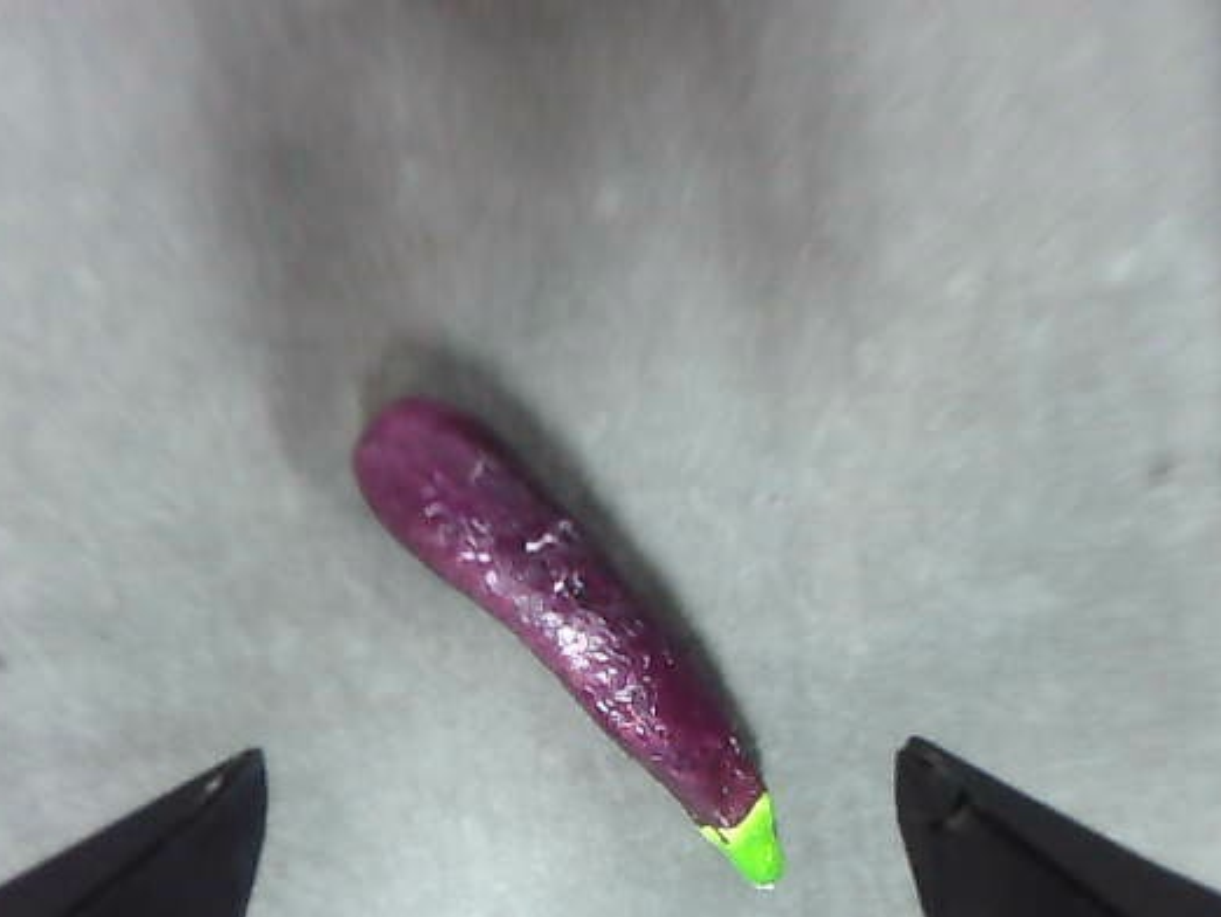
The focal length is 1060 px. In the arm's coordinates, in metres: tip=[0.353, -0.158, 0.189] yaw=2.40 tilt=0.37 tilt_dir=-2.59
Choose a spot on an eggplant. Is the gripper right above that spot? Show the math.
Eggplant: pixel (557, 618)
Spot straight below the gripper: (524, 654)
Error right in the image ≈ 0.007 m
Error up in the image ≈ 0.012 m
Image right, in the arm's axes = (cos(yaw), sin(yaw)) = (cos(2.40), sin(2.40)) = (-0.737, 0.675)
Image up, in the arm's axes = (-sin(yaw), cos(yaw)) = (-0.675, -0.737)
Move = error right * image right + error up * image up = 0.007 * (-0.737, 0.675) + 0.012 * (-0.675, -0.737) = (-0.013, -0.004) m
New position = tip + move = (0.353, -0.158) + (-0.013, -0.004) = (0.340, -0.162) m
Length of the move = sqrt((-0.013)^2 + (-0.004)^2) = 0.014 m
Lined up (within 0.02 m)? 0.014 < 0.02, so yes
